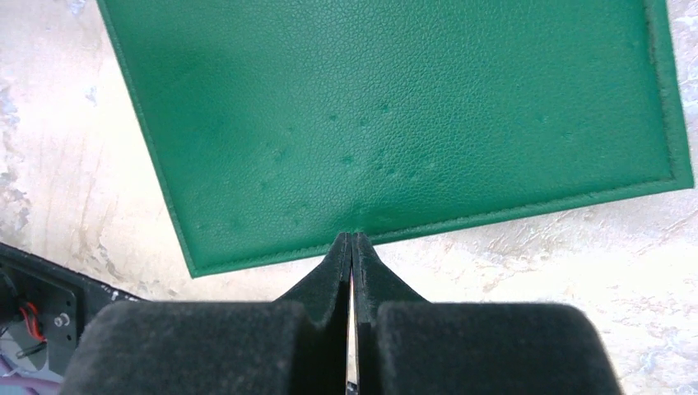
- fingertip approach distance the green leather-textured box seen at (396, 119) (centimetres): 3
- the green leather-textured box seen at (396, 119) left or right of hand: right
